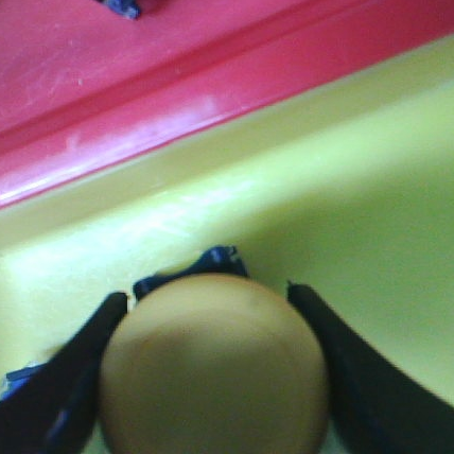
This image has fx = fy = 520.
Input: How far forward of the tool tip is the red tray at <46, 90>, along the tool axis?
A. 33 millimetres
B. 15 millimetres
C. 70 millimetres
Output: C
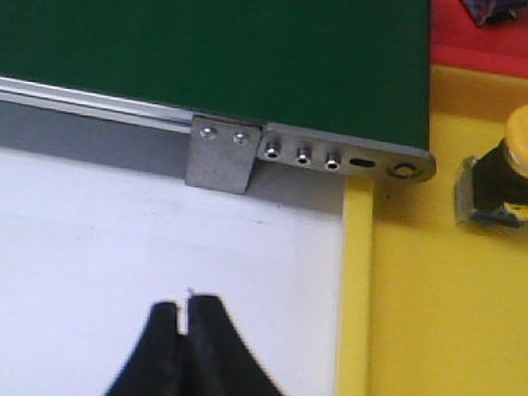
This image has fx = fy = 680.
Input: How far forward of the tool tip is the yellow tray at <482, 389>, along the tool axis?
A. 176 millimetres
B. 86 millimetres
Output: A
